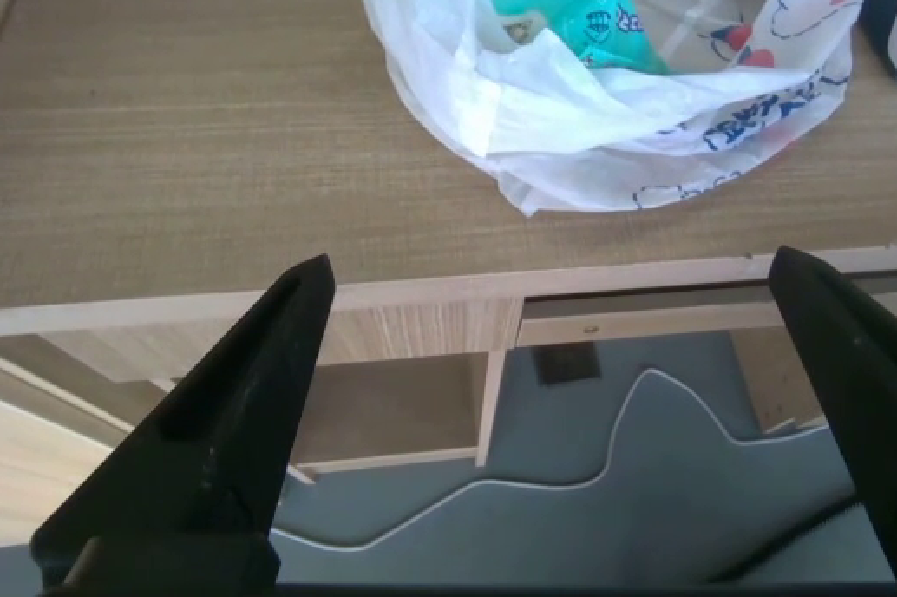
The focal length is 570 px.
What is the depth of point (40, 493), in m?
0.522
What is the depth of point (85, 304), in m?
0.269
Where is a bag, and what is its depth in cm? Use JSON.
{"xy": [637, 77], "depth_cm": 26.3}
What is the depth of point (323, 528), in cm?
84.8
